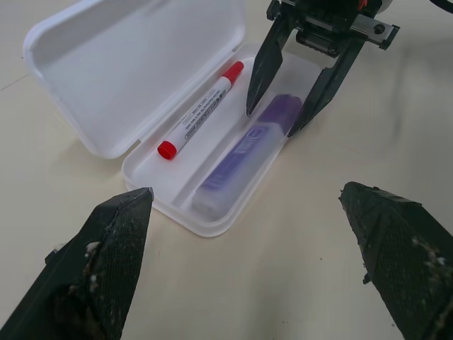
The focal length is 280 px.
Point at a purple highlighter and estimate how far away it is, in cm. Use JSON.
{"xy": [221, 189], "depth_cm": 18.7}
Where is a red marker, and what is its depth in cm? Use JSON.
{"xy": [191, 122], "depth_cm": 22.8}
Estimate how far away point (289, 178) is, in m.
0.216
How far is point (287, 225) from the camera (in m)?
0.195
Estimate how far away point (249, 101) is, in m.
0.229
